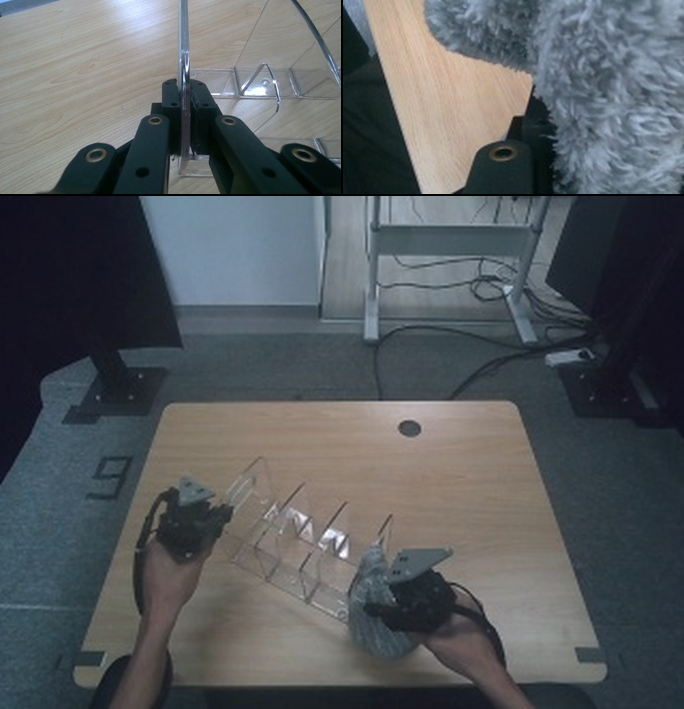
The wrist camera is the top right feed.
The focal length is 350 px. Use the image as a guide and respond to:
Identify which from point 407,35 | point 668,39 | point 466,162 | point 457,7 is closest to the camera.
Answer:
point 668,39

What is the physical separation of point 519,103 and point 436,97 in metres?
0.053

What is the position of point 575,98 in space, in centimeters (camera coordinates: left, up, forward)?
(-1.3, 0.0, 7.0)

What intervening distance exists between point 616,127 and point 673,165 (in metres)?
0.015

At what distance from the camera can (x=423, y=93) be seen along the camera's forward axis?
0.761 feet

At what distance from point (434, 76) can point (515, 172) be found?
177 millimetres

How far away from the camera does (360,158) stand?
1.044ft

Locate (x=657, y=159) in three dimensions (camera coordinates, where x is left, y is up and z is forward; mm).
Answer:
(-29, -13, 68)

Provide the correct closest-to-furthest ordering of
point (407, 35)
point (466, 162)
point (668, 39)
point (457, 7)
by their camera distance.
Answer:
point (668, 39)
point (457, 7)
point (466, 162)
point (407, 35)

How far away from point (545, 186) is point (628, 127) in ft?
0.083

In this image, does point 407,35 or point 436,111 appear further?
point 407,35

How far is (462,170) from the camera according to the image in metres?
0.204

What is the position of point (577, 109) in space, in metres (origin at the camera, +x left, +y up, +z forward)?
(-0.013, -0.003, 0.071)

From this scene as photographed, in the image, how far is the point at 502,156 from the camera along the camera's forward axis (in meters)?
0.077

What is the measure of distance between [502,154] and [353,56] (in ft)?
1.458

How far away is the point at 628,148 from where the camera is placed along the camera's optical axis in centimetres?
6.8

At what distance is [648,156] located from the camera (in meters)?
0.068

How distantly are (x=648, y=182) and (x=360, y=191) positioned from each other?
10.97 inches

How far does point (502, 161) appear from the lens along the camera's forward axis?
0.073 metres

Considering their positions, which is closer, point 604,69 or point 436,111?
point 604,69

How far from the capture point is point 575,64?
0.222ft

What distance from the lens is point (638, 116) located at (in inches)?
2.58

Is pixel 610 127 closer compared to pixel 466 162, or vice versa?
pixel 610 127
